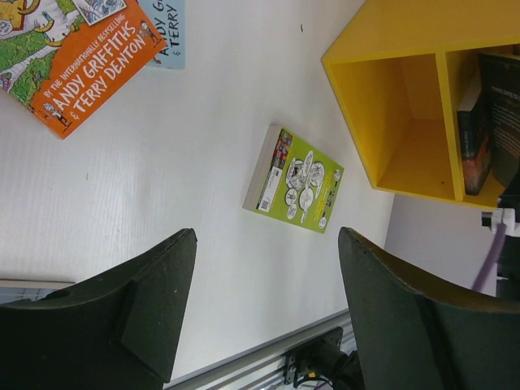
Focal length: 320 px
which is further from the gripper's fingertips, the blue book at (165, 14) or the orange book at (69, 52)? give the object's name.
Options: the blue book | the orange book

the blue book

If the blue book at (165, 14) stays put, which way does the green book at (295, 182) go to reach it, right or left?
Options: left | right

left

in the photo, does the green book at (295, 182) have to go down or up to get to the orange book at (69, 52)?
Options: down | up

up

